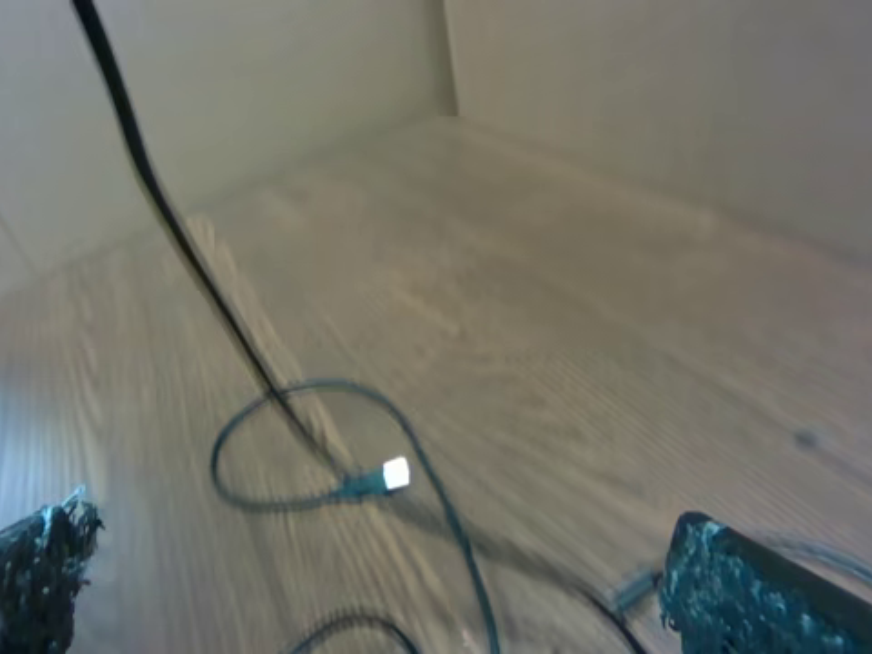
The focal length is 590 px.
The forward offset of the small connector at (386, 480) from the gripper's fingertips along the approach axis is 21.8 cm.
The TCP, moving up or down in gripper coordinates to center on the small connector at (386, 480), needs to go 16.7 cm down.
